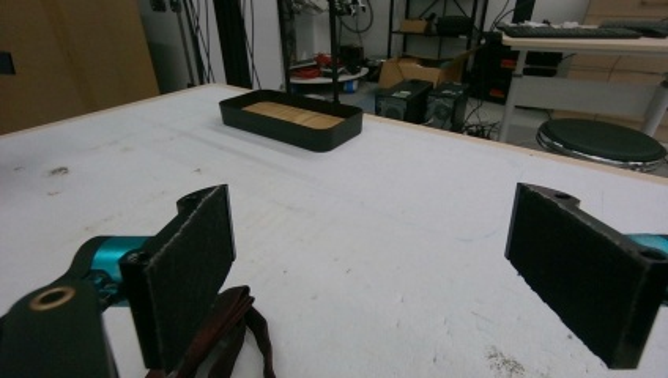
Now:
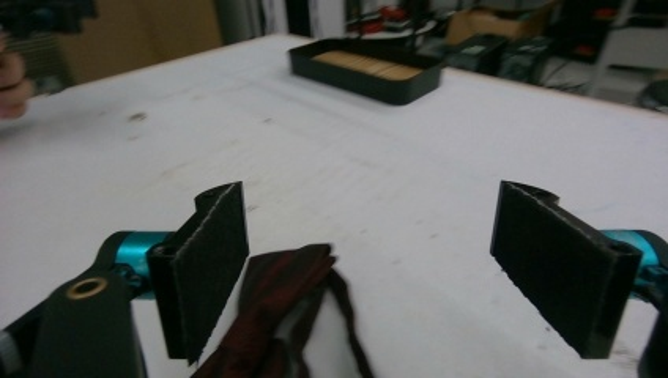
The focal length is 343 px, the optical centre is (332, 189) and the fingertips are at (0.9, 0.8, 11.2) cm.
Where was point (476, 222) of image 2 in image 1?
[387, 256]
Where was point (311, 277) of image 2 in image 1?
[229, 318]
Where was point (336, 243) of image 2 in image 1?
[253, 284]
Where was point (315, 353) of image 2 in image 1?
out of view
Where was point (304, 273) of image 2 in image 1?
[224, 314]
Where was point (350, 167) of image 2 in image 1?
[275, 212]
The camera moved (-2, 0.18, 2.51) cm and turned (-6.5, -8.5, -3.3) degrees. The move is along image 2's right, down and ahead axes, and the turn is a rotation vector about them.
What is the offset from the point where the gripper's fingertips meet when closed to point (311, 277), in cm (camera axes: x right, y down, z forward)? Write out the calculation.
Same point in image 1: (229, 318)
Lens distortion: small
Corrected for the turn = (229, 318) rotated by (6.5, 8.5, 3.3) degrees = (279, 268)
Shift in x = 279 − 311 = -32 px
Pixels from centre = 279 − 332 = -53 px
Depth = (focal length × move right − pixels from centre × move ahead) / shift = (343 × (-2) − (-53) × 2.51) / (-32) = (-686 − (-133.03)) / (-32) = -552.97 / (-32) = 17.3 cm
Right of the camera = (x − centre x) × depth / focal length = (311 − 332) × 17.3 / 343 = -1.1 cm
Down from the camera = (y − centre y) × depth / focal length = (277 − 189) × 17.3 / 343 = 4.4 cm
From the fingertips = (right, down, depth) − fingertips = (-1.1, 4.4, 17.3) − (0.9, 0.8, 11.2) = (-2.0, 3.6, 6.1) cm
Between the fingers? no
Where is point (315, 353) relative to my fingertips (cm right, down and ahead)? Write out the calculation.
Same point in image 1: out of view, so can't triangulate
Depth ≈ 16.3 cm
Right of the camera = (x − centre x) × depth / focal length = (315 − 332) × 16.3 / 343 = -0.8 cm
Down from the camera = (y − centre y) × depth / focal length = (353 − 189) × 16.3 / 343 = 7.8 cm
From the fingertips = (right, down, depth) − fingertips = (-0.8, 7.8, 16.3) − (0.9, 0.8, 11.2) = (-1.7, 7.0, 5.1) cm
Between the fingers? no
